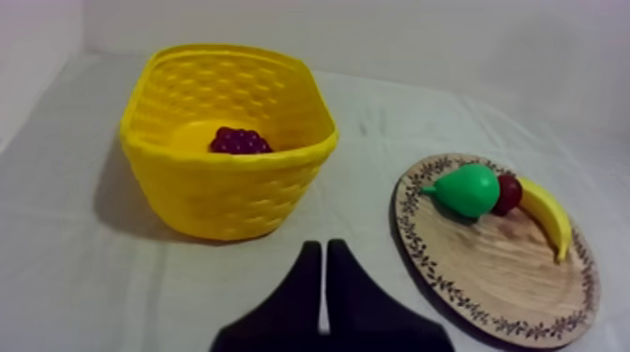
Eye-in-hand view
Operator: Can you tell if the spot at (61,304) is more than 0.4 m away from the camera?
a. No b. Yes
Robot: a
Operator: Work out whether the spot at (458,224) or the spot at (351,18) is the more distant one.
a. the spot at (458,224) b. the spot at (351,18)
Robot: b
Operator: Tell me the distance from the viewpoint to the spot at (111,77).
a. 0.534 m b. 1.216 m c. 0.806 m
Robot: a
